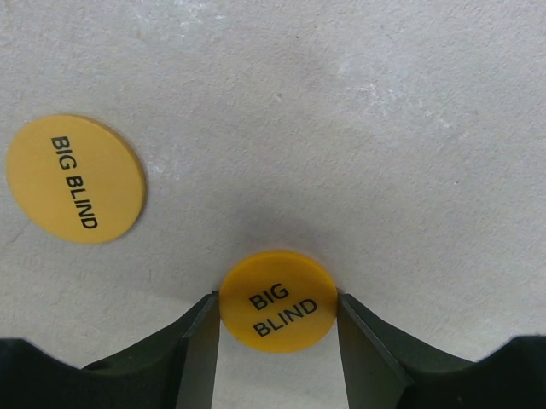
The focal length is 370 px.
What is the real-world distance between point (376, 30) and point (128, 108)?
3.35 inches

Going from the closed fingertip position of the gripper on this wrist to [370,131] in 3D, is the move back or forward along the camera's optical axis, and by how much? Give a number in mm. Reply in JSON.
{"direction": "back", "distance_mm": 19}

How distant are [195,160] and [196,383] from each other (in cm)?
7.2

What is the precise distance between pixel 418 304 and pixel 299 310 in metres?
0.05

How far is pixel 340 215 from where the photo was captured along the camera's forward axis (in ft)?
0.45

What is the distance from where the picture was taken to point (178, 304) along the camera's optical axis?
15.6 centimetres

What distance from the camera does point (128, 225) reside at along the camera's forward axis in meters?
0.14

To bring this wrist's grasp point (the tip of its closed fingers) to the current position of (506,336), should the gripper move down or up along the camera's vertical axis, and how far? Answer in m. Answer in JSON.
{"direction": "down", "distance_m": 0.021}

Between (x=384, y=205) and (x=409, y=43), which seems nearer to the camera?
(x=409, y=43)

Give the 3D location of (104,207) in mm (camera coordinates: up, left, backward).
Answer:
(-1, 61, -137)

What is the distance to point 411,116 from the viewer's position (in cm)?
12.4

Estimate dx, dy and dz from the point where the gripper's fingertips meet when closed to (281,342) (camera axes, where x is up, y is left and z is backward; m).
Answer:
(-0.019, 0.000, -0.007)

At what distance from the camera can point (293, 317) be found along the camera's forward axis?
0.15 m

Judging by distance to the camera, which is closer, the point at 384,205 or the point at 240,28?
the point at 240,28

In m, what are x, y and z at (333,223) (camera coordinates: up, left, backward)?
(-0.007, -0.023, -0.140)

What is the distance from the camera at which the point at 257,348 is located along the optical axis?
0.15 m

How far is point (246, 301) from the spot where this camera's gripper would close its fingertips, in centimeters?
1.3

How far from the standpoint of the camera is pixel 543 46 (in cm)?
11.5

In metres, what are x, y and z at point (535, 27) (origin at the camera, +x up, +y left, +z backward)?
(0.056, -0.082, -0.113)

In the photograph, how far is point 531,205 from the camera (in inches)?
5.29

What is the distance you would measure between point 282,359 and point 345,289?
0.05 metres

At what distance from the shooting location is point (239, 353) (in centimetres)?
16.5

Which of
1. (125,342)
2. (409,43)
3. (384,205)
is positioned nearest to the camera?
(409,43)

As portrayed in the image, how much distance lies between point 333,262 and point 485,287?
0.07 meters

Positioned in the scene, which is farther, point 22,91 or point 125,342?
point 125,342

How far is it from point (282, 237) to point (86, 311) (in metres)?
0.09

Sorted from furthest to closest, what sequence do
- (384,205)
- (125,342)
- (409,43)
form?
1. (125,342)
2. (384,205)
3. (409,43)
